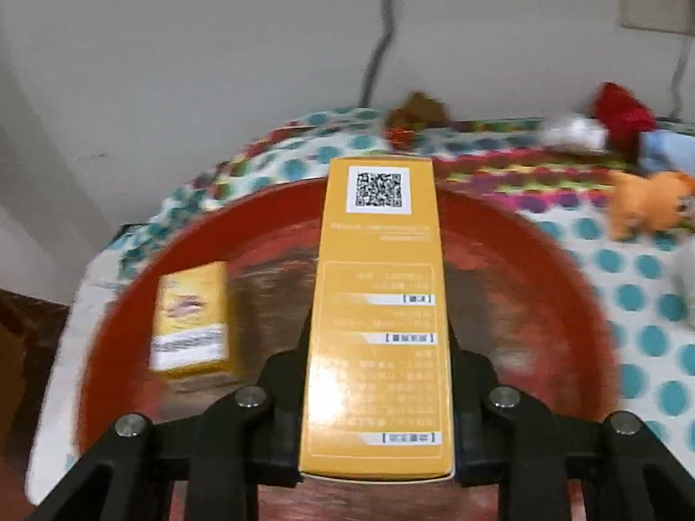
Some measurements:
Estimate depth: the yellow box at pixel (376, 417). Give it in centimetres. 7.4cm
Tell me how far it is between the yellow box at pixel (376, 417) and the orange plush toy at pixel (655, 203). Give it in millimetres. 279mm
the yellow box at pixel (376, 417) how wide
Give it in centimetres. 3.0cm
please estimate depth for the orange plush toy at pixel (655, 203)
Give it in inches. 10.0in
